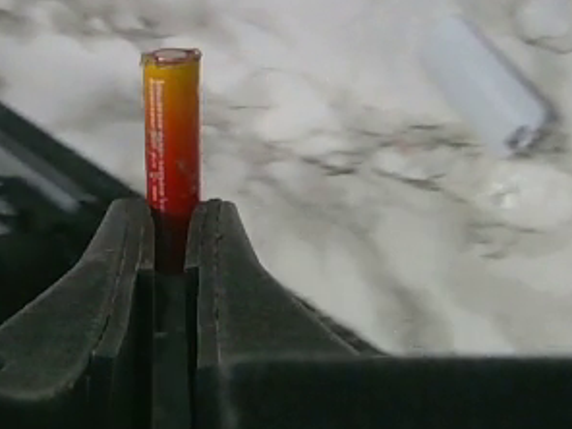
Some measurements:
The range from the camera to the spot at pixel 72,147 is 0.508 m.
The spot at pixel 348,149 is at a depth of 0.350 m.
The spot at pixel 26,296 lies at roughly 0.462 m from the camera.
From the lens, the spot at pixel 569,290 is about 0.291 m away.
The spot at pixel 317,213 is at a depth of 0.368 m.
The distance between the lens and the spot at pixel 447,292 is 0.326 m.
